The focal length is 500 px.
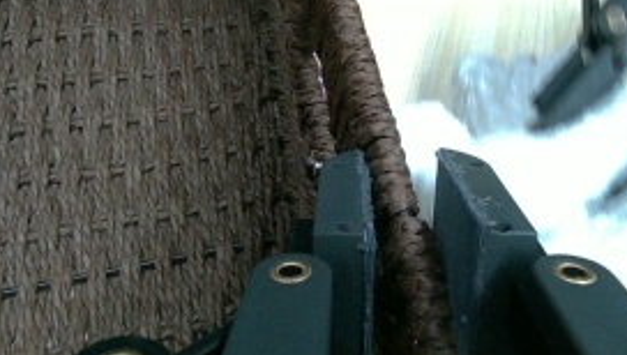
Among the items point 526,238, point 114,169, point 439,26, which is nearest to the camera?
point 526,238

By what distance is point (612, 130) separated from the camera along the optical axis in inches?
5.51

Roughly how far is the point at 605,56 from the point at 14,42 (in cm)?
25.2

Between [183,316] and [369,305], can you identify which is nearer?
[369,305]

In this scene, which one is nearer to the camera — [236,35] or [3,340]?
[3,340]

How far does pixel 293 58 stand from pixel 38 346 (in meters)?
0.140

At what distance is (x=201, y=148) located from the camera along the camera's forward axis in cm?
22.6

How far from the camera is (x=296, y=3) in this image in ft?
0.593

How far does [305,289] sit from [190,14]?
218 mm

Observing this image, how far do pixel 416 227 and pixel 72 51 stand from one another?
21.5cm

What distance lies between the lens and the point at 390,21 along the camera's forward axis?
28.2 cm

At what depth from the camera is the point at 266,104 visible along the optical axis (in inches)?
9.33

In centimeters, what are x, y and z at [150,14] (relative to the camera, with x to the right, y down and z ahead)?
(-8.0, -8.1, 25.3)

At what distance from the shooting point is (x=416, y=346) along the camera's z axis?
3.14 inches

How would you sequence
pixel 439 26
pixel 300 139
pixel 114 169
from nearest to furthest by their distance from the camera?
pixel 300 139 < pixel 114 169 < pixel 439 26

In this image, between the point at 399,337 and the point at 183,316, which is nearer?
the point at 399,337

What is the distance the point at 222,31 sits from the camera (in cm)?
25.0

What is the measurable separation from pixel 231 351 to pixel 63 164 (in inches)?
7.58

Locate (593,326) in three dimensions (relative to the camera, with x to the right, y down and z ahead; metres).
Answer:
(0.033, 0.018, 0.057)

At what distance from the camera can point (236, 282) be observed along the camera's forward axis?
0.661ft

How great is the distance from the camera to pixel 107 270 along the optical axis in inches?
8.02

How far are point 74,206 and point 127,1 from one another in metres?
0.108

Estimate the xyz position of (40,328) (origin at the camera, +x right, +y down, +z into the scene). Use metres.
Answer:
(-0.100, 0.055, 0.194)
